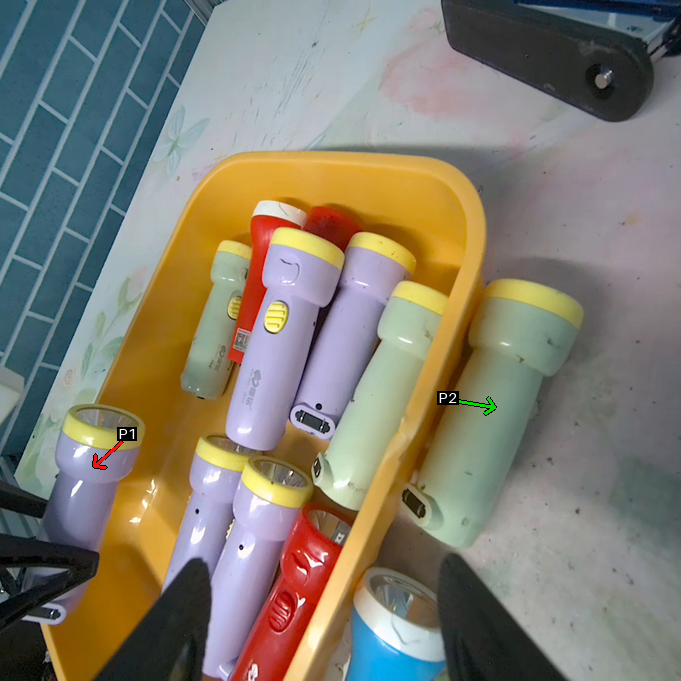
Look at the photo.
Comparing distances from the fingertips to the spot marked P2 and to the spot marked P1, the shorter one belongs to the spot marked P2.
